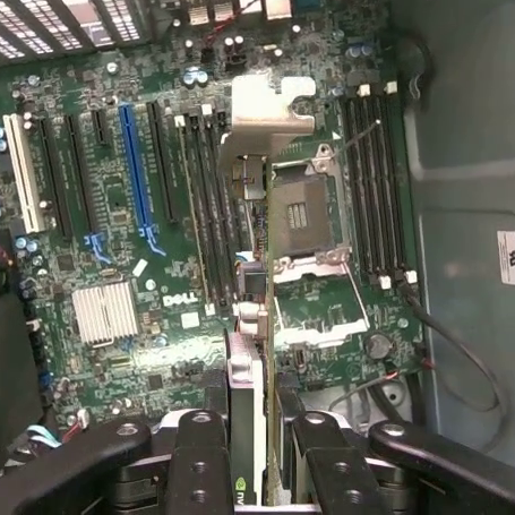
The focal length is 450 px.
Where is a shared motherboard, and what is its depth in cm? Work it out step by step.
Location: (128, 225)
Opposite edges: (13, 246), (406, 176)
Apparent size = sqrt((406 - 13)^2 + (246 - 176)^2) = 399 px
Real size ≈ 30.6 cm
Distance from the camera = focal length * real size / apparent size = 450 * 30.6 / 399 = 34.5 cm
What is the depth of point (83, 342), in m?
0.340
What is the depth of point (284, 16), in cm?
30.1
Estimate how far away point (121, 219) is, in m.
0.339
